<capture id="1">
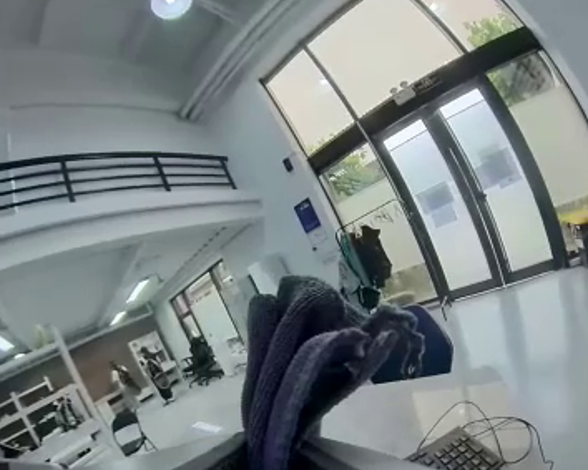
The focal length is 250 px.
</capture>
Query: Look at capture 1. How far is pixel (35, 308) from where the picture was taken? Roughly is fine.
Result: 2.5 metres
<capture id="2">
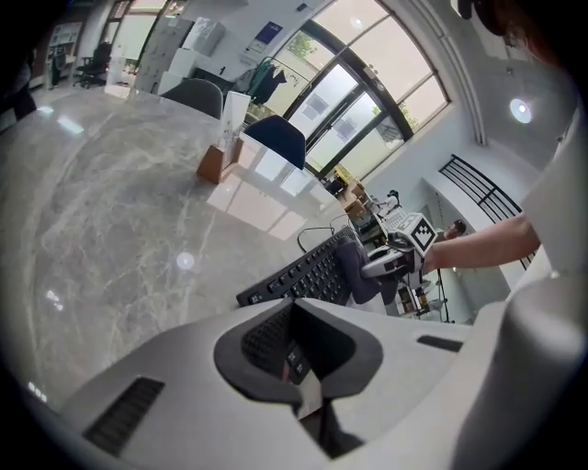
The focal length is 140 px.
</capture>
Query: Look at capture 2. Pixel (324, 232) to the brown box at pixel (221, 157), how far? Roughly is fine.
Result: 0.3 metres
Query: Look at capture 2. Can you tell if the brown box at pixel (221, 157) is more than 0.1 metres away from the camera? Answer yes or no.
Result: yes
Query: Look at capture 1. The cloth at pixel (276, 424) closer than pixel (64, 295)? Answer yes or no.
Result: yes
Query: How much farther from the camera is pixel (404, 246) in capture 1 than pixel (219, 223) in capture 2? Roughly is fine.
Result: 3.1 metres
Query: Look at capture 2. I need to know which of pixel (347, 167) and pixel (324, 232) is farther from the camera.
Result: pixel (347, 167)
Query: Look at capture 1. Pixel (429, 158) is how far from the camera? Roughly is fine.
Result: 3.1 metres
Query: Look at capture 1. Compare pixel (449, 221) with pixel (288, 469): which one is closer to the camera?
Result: pixel (288, 469)
